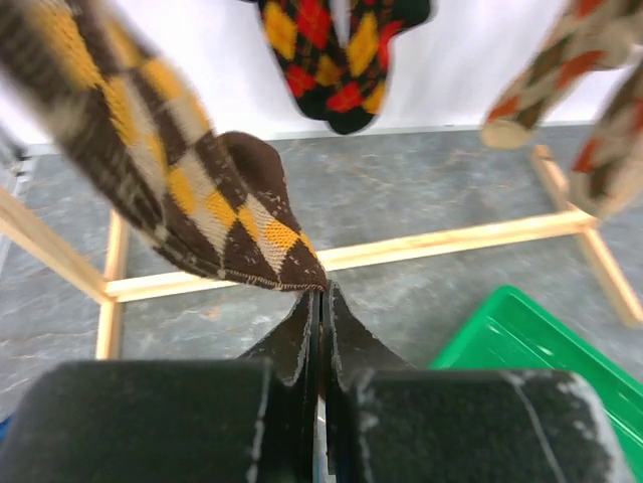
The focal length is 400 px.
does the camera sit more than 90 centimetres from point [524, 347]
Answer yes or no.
no
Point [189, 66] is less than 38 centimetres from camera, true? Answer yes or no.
no
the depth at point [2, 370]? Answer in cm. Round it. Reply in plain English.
42 centimetres or so.
